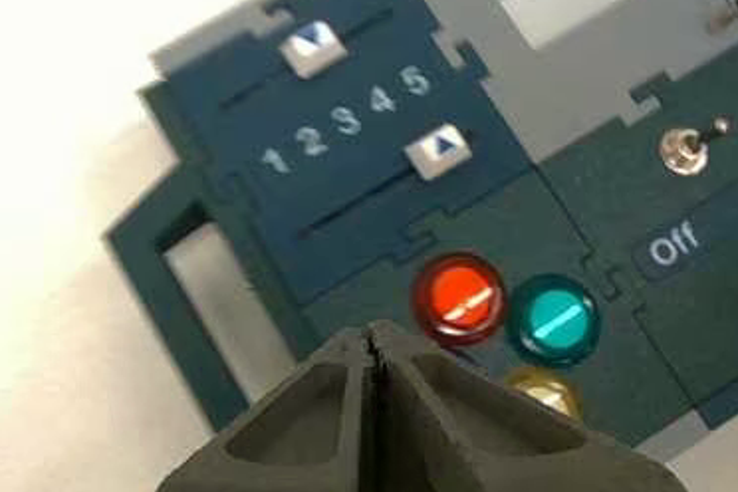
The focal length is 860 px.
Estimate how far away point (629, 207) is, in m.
0.31
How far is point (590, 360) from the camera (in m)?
0.30
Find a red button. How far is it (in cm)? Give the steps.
Pixel: (459, 300)
Edges: (413, 299), (506, 299)
Size in pixels = 506 - 413 = 93 px
Physical size ≈ 3.2 cm
Depth = focal length · physical size / size in pixels = 860 · 3.2 / 93 = 29.6 cm
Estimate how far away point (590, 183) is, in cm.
31.0
